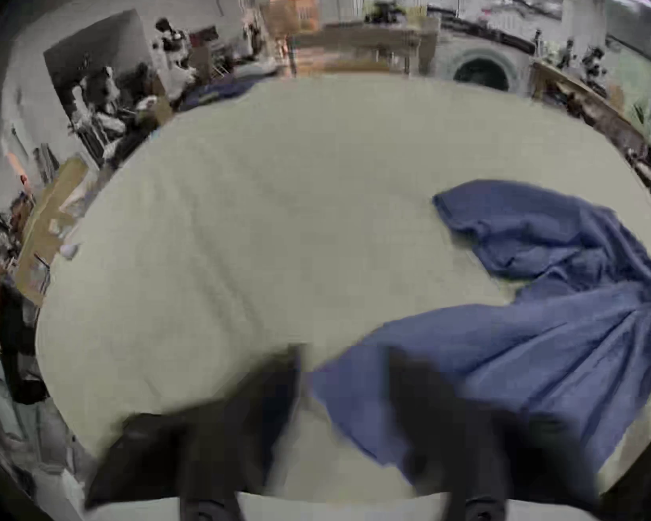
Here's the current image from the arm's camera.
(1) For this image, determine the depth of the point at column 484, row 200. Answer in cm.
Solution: 21.3cm or so.
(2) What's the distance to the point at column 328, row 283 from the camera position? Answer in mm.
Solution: It's roughly 211mm from the lens.
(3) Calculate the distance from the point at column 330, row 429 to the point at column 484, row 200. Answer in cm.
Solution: It's about 27.7cm.
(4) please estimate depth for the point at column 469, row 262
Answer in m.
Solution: The camera is 0.202m from the point at column 469, row 262.
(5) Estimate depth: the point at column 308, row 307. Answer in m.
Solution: 0.201m or so.
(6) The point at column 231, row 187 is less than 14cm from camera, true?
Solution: No.
